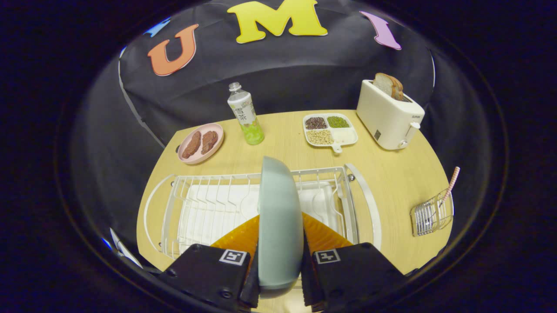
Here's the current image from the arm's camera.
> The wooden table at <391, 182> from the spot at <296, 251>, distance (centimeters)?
Estimated: 34.3 cm.
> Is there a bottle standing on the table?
Yes, a bottle is standing on the table.
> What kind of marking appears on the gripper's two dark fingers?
Each finger bears a square black-and-white marker resembling a printed code.
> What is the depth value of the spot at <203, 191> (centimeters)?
The spot at <203, 191> sits about 32.0 cm away.
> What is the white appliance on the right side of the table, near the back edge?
A toaster
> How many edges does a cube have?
A cube has twelve edges.
